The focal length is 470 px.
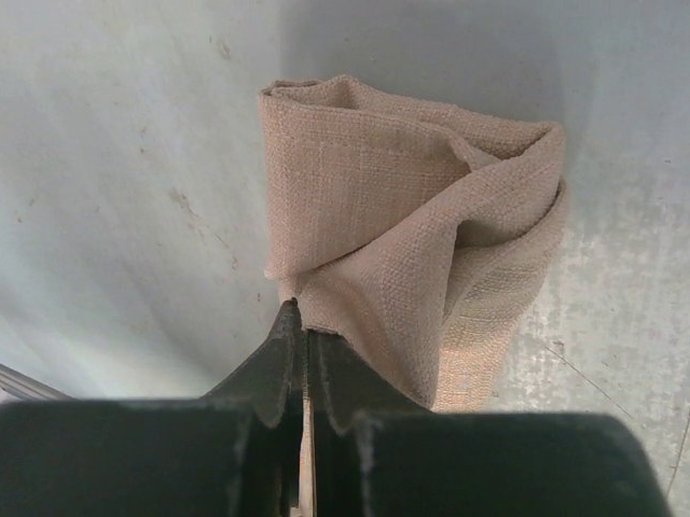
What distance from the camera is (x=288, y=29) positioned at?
0.119m

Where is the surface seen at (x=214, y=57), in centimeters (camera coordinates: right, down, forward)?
(-3.9, -5.9, 13.4)

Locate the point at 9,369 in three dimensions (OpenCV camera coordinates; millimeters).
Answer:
(-424, 141, 552)

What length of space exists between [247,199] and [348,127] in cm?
6.3

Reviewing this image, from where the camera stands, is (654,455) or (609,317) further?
(654,455)

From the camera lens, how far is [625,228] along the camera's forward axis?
0.114 m

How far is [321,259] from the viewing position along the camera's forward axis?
0.434 feet

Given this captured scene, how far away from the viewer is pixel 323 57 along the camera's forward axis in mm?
120

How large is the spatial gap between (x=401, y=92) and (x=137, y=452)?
0.106 metres

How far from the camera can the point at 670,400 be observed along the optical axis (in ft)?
0.458

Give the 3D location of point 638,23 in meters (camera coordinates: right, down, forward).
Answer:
(0.054, -0.044, 0.090)

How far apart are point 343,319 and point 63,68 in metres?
0.144

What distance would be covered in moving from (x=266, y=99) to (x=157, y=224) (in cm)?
10.8

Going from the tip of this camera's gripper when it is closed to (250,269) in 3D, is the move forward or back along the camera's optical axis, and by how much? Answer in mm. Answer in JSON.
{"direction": "forward", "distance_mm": 42}

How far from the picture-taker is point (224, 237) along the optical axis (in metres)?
0.186

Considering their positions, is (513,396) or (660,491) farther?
(513,396)

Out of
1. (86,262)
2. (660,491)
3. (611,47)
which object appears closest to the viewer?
(660,491)

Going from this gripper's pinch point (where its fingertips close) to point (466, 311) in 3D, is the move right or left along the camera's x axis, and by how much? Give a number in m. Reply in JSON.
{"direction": "right", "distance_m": 0.046}

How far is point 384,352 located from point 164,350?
20.9cm

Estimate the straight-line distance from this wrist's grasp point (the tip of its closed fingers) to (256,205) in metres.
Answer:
0.044

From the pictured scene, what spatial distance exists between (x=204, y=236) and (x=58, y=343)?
0.922ft

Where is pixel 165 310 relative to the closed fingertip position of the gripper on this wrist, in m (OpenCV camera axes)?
(-0.087, 0.012, 0.102)

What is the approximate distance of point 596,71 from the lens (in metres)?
0.097

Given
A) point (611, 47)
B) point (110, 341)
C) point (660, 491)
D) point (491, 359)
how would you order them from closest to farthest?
point (660, 491)
point (611, 47)
point (491, 359)
point (110, 341)

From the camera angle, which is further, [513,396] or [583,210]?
[513,396]

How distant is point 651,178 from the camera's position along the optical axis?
10.5cm

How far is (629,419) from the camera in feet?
0.494
